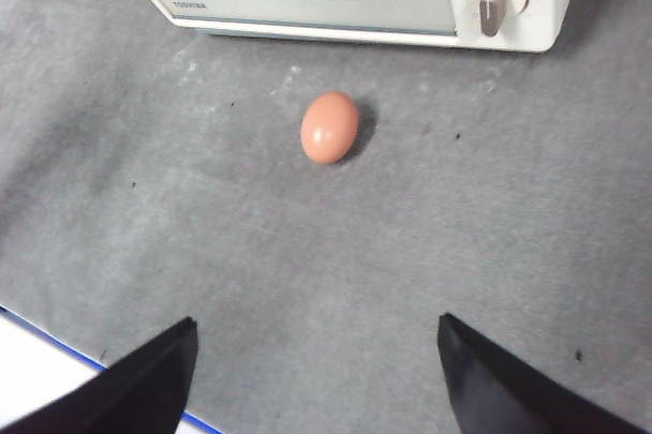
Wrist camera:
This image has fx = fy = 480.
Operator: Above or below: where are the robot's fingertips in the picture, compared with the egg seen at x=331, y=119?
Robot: below
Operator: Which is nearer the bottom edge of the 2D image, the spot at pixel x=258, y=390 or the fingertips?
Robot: the spot at pixel x=258, y=390
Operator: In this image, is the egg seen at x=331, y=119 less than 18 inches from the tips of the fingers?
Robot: yes
